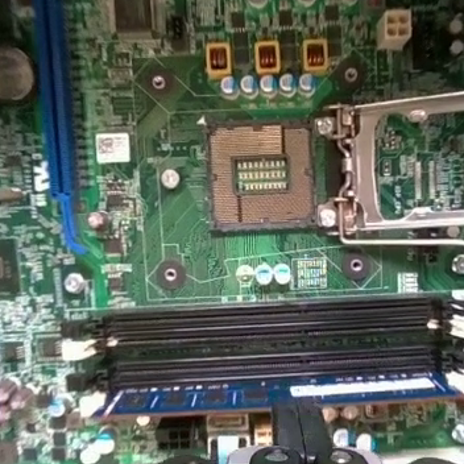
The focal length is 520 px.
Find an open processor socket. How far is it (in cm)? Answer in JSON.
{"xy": [262, 175], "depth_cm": 20.6}
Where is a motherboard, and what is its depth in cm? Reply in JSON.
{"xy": [166, 243], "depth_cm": 20.9}
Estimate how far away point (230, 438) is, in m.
0.199
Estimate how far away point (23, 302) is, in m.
0.211
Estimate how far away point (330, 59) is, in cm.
20.2
